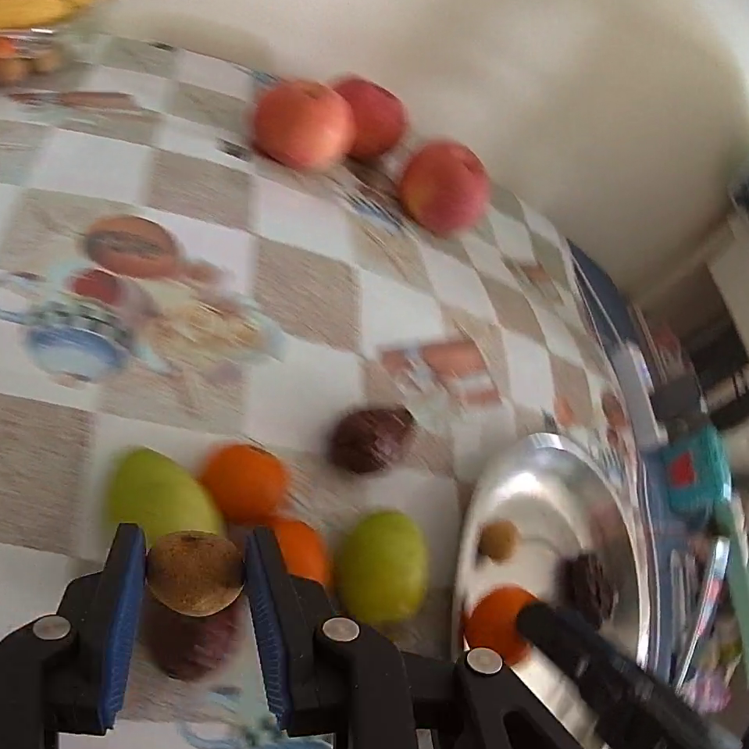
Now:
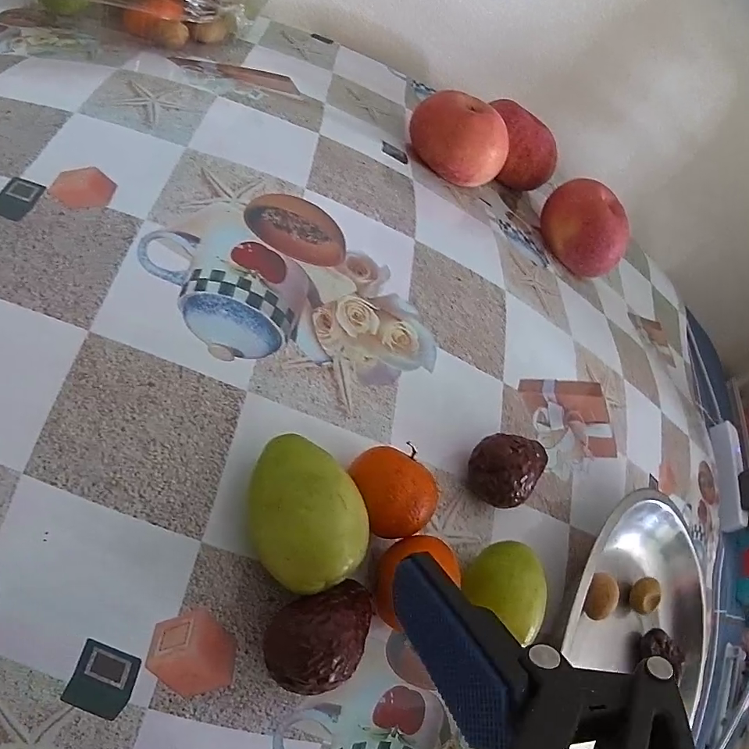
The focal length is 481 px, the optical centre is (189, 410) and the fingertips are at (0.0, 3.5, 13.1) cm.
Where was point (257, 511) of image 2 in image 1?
[116, 522]
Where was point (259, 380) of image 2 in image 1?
[106, 400]
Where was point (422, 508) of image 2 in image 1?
[271, 494]
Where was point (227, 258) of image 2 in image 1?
[66, 290]
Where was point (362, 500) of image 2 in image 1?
[208, 497]
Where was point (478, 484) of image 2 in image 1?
[341, 458]
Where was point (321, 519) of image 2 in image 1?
[165, 523]
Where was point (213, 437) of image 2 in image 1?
[70, 461]
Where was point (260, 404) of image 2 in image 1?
[110, 422]
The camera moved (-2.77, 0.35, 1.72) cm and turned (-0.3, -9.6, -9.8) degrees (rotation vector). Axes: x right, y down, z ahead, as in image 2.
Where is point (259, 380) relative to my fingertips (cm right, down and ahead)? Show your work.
Same point in image 1: (106, 400)
Lens distortion: small
Corrected for the turn = (106, 400) rotated by (0.3, 9.6, 9.8) degrees = (190, 391)
Disparity in x = 190 - 259 = -69 px
Pixels from centre = 190 - 189 = 1 px
Depth = (focal length * move right - pixels from centre * move ahead) / disparity = (481 * (-2.77) - 1 * 1.72) / (-69) = (-1332.37 - 1.72) / (-69) = -1334.09 / (-69) = 19.3 cm
Right of the camera = (x - centre x) * depth / focal length = (259 - 189) * 19.3 / 481 = 2.8 cm
Down from the camera = (y - centre y) * depth / focal length = (380 - 410) * 19.3 / 481 = -1.2 cm
From the fingertips = (right, down, depth) - fingertips = (2.8, -1.2, 19.3) - (0.0, 3.5, 13.1) = (2.8, -4.7, 6.2) cm
Would the fingertips close on that exact spot? no
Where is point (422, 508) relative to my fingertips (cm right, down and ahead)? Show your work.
Same point in image 1: (271, 494)
Lens distortion: too large to triangulate
Depth: about 15.2 cm
Right of the camera: about 8.2 cm
Down from the camera: about 3.4 cm
From the fingertips = (right, down, depth) - fingertips = (8.2, 3.4, 15.2) - (0.0, 3.5, 13.1) = (8.2, -0.1, 2.1) cm
Would the fingertips close on that exact spot? no
